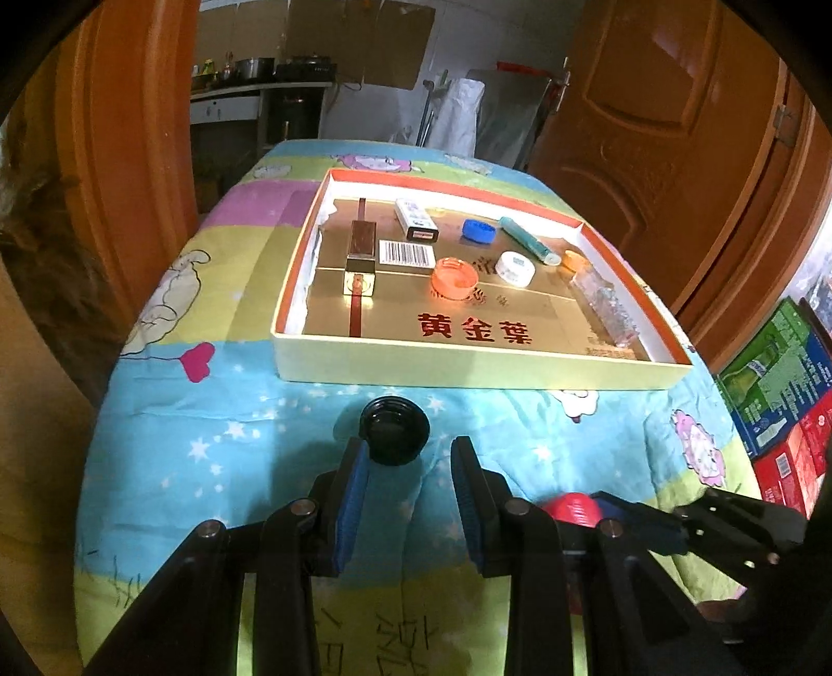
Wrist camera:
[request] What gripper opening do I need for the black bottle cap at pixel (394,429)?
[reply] 0.030 meters.
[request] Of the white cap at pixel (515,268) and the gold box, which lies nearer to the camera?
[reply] The gold box.
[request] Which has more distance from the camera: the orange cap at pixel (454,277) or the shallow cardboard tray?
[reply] The orange cap.
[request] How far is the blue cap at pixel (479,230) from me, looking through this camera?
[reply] 0.256 meters.
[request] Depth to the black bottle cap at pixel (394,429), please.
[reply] 0.139 meters.
